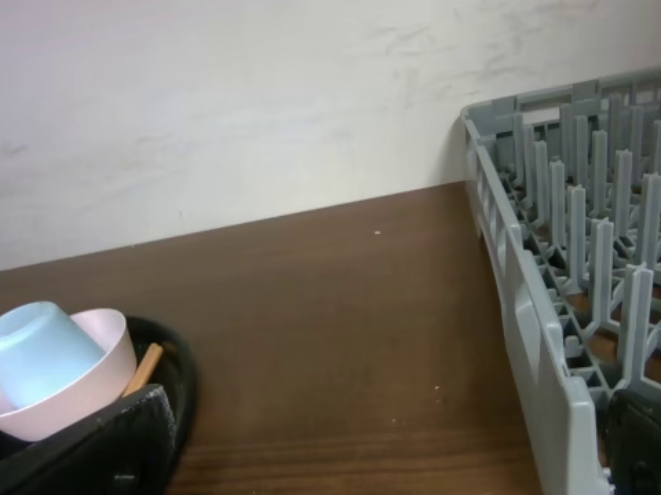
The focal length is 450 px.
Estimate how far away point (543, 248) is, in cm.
42.8
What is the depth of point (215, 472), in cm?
29.1
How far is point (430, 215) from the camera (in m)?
0.547
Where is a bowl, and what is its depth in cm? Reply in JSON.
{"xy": [32, 421], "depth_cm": 31.4}
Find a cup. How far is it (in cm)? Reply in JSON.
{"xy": [37, 351], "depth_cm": 32.1}
